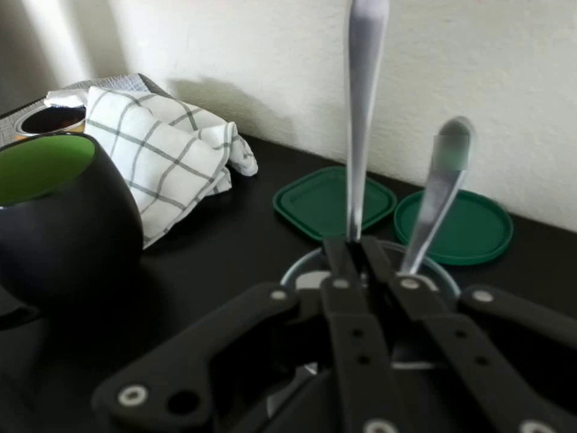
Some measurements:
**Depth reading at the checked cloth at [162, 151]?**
40 centimeters

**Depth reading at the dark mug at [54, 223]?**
25 centimeters

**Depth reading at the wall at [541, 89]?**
31 centimeters

